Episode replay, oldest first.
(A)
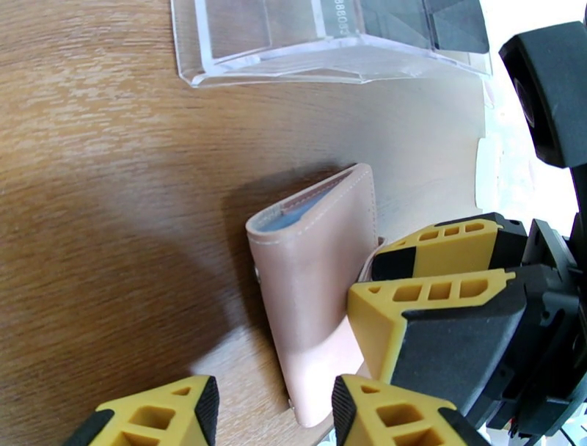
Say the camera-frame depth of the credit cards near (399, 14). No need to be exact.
3 inches

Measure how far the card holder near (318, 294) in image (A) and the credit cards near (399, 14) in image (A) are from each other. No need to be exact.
4 inches

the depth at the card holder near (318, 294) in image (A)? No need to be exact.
4 inches

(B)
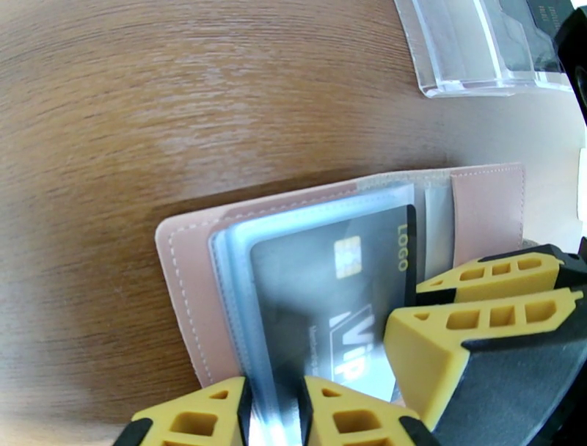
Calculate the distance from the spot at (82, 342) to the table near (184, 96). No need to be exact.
3 inches

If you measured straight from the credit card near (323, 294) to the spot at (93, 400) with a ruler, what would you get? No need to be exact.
3 inches

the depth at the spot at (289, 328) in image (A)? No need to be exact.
4 inches

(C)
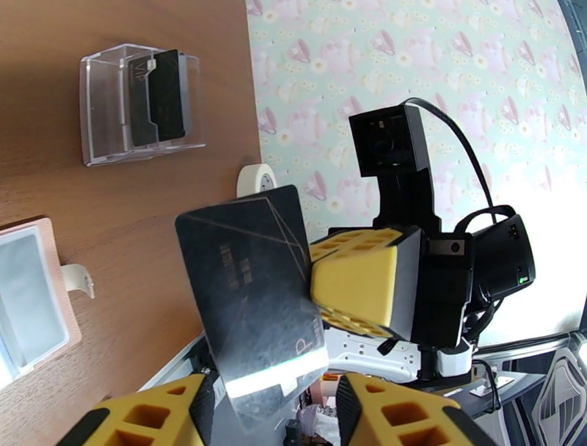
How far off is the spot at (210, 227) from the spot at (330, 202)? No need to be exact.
24 inches

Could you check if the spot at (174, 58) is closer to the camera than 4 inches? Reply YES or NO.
NO

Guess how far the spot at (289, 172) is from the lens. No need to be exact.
27 inches

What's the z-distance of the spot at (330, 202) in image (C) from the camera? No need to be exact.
26 inches

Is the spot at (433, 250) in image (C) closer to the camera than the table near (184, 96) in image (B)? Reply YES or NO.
NO

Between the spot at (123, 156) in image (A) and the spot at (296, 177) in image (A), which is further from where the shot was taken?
The spot at (296, 177) in image (A)

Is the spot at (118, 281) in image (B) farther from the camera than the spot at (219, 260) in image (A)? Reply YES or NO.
NO

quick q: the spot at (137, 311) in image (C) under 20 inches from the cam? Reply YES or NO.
YES

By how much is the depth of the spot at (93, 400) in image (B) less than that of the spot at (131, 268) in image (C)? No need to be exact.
8 inches

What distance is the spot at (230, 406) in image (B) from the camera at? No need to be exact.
3 inches

